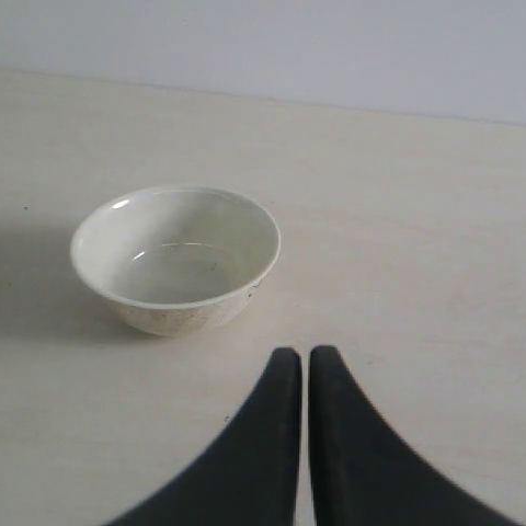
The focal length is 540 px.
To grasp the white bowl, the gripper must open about 11.8 cm.
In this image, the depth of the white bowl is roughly 39.9 cm.
